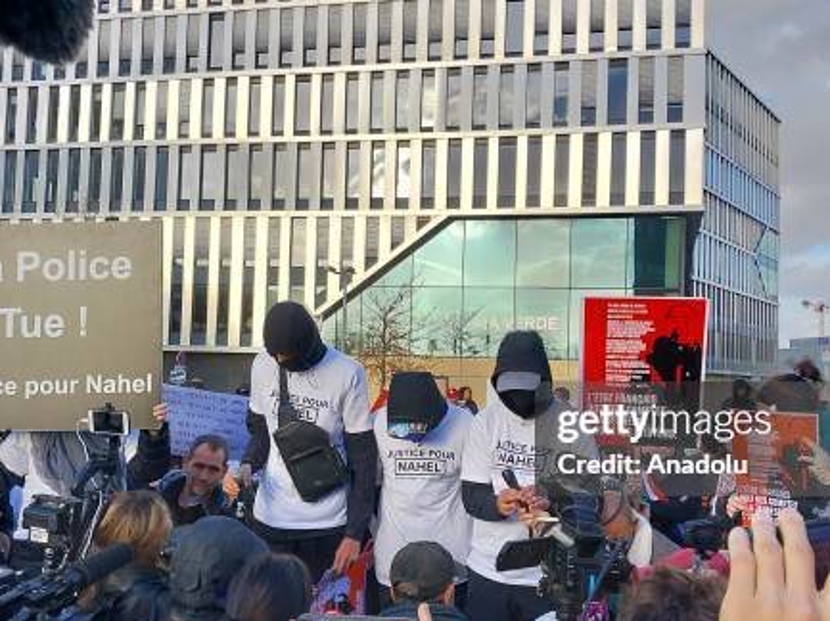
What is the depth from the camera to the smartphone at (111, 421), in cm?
344.3
